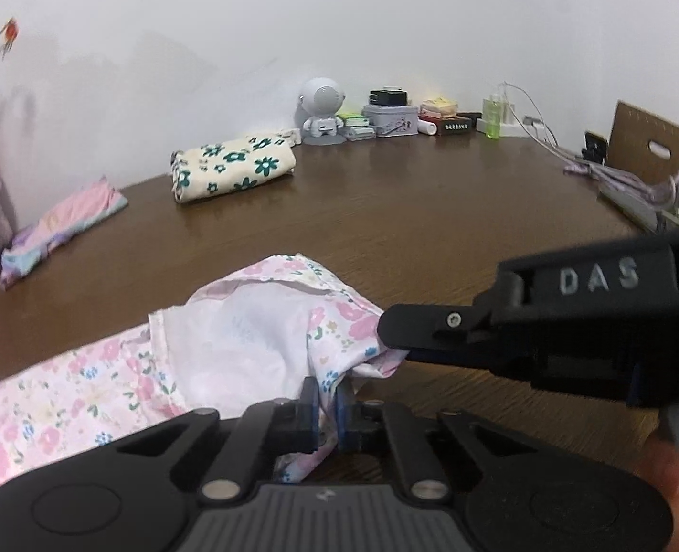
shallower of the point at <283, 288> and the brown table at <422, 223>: The point at <283, 288>
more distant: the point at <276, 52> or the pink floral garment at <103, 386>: The point at <276, 52>
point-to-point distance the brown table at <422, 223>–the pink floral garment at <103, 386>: 314 mm
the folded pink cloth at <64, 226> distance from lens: 389 mm
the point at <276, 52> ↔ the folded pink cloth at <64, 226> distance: 487 mm
